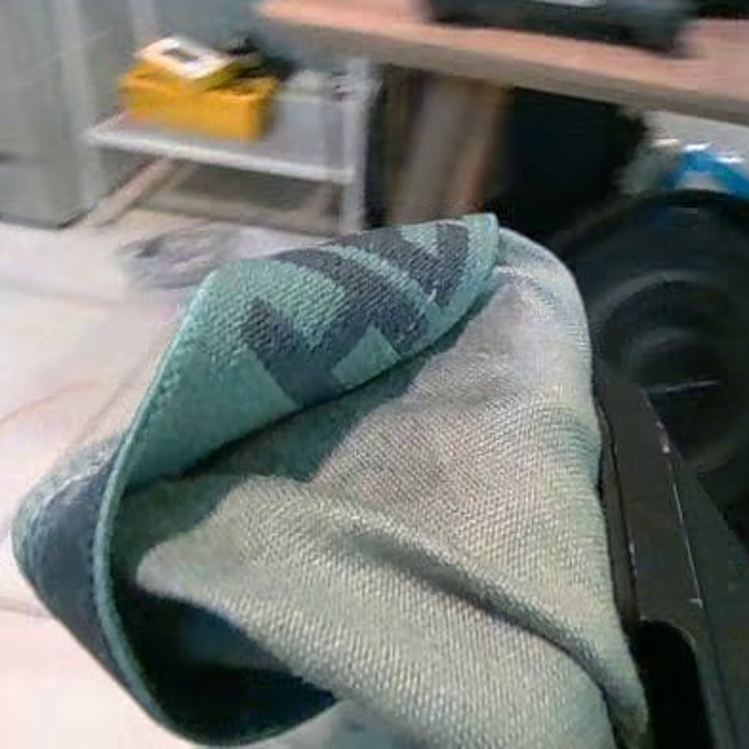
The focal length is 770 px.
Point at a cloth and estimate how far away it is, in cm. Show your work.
Location: (342, 506)
Edge pixels: (19, 563), (598, 474)
Span in pixels = √((598 - 19)² + (563 - 474)²) = 586 px
True span ≈ 5.5 cm
Distance from the camera = focal length × true span / span in pixels = 770 × 5.5 / 586 = 7.2 cm
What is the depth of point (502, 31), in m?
0.569
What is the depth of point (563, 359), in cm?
8.6
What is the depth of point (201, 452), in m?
0.068
